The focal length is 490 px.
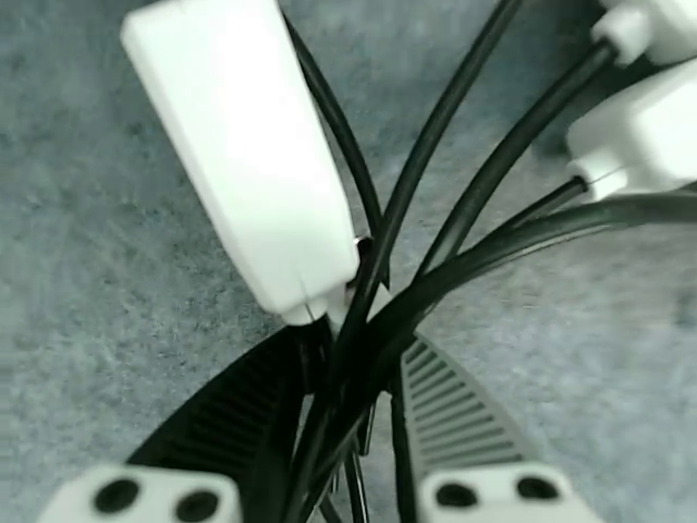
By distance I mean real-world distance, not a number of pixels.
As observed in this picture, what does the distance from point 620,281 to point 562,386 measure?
3.6cm

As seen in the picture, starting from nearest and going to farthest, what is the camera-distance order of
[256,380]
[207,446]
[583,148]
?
[207,446] < [256,380] < [583,148]

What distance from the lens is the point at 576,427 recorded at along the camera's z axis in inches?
6.04

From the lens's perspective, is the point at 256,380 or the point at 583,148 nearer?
the point at 256,380

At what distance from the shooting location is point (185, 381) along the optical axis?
166 millimetres

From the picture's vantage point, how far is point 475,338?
0.144m

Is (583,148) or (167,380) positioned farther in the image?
(167,380)

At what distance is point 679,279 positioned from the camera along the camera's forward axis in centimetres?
13.4

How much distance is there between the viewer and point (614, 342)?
14.3 centimetres

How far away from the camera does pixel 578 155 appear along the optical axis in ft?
0.428

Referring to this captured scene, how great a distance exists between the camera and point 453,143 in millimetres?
127

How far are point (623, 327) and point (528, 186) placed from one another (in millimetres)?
48

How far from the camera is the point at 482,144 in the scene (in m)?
0.126

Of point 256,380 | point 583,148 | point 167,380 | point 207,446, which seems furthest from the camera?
point 167,380

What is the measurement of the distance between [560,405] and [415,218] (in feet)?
0.242

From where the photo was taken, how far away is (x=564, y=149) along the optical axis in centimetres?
13.4

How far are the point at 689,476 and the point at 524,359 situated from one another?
0.069m

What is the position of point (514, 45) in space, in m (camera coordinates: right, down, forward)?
(0.041, -0.050, 0.118)

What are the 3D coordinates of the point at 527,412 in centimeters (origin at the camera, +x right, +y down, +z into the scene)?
(5.8, 4.8, 15.3)

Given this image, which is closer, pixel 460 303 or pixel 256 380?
pixel 256 380

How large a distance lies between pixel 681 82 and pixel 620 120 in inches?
0.56

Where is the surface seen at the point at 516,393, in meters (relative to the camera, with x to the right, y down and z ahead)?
(0.053, 0.042, 0.150)
